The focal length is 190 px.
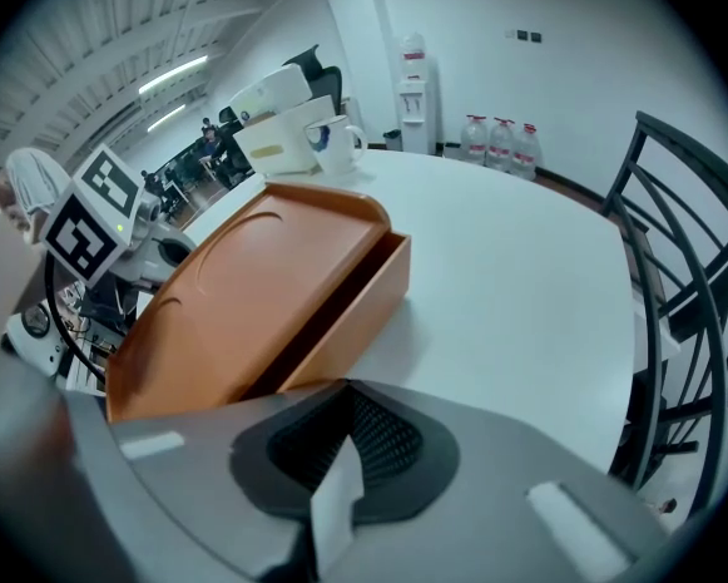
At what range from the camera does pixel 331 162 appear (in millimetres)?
283

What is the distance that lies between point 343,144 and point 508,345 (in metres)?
0.337

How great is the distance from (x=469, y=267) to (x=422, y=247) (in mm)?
48

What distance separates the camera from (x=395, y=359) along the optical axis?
131 millimetres

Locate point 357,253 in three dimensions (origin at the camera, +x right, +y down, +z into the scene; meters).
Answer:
(-0.003, -0.020, 0.099)

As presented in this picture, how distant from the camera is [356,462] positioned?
95 millimetres

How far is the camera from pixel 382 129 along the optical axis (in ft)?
7.013

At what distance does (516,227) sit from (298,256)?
0.224 m

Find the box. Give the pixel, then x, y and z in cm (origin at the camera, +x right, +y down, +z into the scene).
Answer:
(254,301), at (-5.7, 0.5, 9.1)

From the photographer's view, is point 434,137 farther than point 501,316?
Yes

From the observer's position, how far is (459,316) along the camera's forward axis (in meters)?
0.138

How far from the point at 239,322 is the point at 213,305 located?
0.029m

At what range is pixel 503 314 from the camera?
131mm

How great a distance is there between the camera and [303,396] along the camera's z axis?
0.082m

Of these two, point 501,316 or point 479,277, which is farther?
point 479,277

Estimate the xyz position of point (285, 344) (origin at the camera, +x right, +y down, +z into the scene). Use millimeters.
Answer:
(-35, 24, 80)

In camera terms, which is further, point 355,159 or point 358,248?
point 355,159

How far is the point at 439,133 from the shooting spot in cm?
182.0
